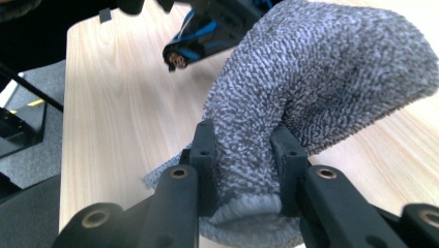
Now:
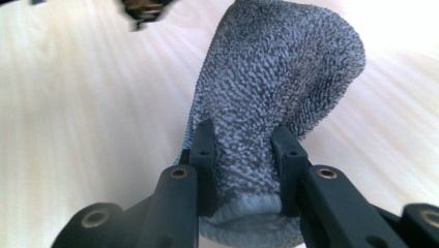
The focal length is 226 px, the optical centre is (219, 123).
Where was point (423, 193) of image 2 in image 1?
out of view
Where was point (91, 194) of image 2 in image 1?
hidden
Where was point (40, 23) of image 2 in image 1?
[108, 38]
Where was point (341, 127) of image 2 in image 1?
[404, 147]
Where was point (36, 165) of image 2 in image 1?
[108, 166]
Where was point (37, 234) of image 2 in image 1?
hidden
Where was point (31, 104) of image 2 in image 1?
[102, 111]
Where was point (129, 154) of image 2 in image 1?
hidden
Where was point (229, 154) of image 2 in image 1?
moved
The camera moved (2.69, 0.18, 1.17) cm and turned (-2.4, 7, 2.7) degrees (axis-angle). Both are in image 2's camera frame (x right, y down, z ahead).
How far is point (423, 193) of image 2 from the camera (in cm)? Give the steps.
Same point in image 1: out of view, so can't triangulate
Depth ≈ 15.9 cm
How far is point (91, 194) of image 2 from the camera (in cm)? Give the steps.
Same point in image 1: hidden, so can't triangulate
Depth ≈ 17.8 cm
